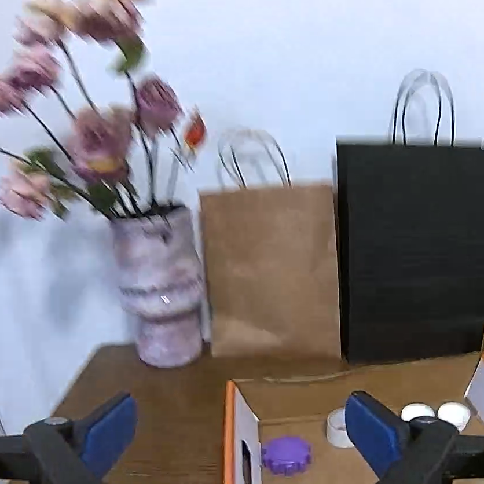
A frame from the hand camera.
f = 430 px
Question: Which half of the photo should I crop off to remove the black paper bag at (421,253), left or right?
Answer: right

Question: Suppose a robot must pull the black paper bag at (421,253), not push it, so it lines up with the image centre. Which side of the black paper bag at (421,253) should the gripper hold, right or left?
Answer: left

